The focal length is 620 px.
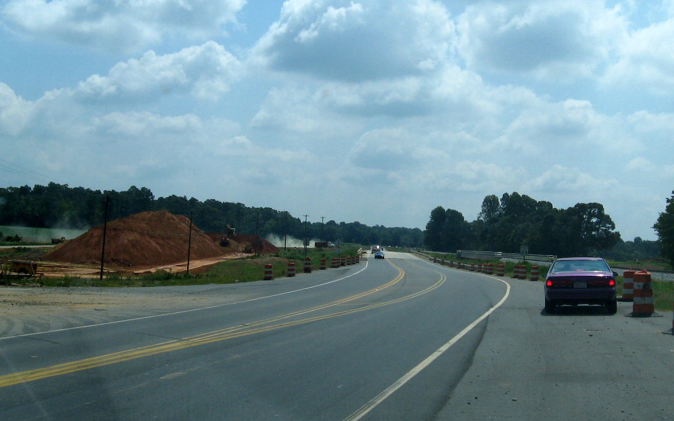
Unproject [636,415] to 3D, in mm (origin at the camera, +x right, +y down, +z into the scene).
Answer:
(3197, 2195, 6583)

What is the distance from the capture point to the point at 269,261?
62733mm

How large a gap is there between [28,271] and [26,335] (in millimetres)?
21634

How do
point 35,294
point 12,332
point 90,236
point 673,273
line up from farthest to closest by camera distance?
1. point 90,236
2. point 673,273
3. point 35,294
4. point 12,332

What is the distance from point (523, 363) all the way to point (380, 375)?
2.45 m

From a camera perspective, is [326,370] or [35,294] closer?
[326,370]

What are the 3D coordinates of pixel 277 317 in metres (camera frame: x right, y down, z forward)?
(-1.52, 2.74, 15.71)

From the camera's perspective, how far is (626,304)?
18615 mm

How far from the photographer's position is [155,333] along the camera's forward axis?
1247 centimetres

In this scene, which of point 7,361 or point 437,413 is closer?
point 437,413

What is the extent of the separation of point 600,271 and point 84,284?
22328 millimetres

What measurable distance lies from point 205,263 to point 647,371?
60164mm

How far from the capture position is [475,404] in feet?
23.7

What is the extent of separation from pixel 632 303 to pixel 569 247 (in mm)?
62520

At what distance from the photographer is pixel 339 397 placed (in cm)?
758

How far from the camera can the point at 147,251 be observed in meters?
63.8

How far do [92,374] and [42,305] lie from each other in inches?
423

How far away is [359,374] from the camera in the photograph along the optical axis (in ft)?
29.0

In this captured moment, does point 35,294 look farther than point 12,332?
Yes

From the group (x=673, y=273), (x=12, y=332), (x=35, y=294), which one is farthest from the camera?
(x=673, y=273)

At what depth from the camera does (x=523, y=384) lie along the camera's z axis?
26.9 feet

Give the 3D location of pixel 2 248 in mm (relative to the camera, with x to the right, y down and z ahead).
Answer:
(-36508, 4128, 67306)

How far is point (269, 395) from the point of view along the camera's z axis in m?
7.65
